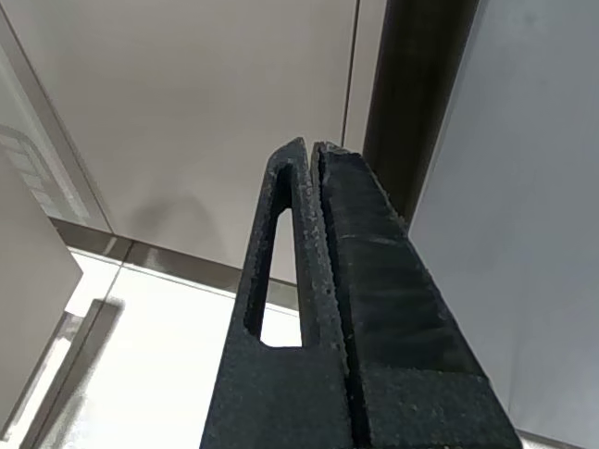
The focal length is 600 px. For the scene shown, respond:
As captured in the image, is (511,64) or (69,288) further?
(69,288)

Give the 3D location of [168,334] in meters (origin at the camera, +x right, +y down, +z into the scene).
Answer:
(-0.195, 0.161, 0.871)

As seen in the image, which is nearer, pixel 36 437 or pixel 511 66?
pixel 511 66

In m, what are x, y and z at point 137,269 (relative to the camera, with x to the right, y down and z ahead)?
(-0.252, 0.069, 0.907)

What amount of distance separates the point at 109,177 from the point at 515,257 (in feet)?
1.539

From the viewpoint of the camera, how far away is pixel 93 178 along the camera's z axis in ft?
2.334

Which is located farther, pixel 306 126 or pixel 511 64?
pixel 306 126

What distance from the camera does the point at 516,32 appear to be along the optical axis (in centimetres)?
28.8

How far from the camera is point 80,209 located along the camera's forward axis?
0.804 metres

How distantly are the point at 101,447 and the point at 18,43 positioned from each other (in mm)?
551

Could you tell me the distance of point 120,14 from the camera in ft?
1.509

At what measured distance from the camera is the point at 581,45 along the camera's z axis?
0.284 metres

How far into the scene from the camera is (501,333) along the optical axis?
55.9 centimetres

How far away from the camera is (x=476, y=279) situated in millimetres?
487

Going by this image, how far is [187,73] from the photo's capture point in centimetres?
50.0

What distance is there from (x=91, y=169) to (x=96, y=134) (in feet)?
0.267

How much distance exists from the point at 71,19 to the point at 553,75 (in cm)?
38.1

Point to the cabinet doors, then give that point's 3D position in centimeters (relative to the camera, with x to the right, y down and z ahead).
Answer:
(193, 15), at (-8.3, -16.1, 44.2)
